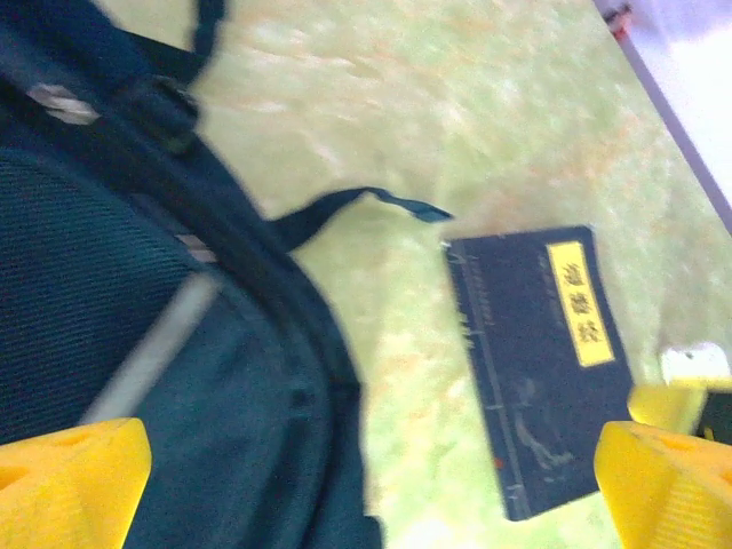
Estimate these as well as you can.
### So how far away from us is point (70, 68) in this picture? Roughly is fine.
19 cm

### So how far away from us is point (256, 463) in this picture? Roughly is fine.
17 cm

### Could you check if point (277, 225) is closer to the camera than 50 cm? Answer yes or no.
yes

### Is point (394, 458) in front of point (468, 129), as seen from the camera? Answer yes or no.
yes

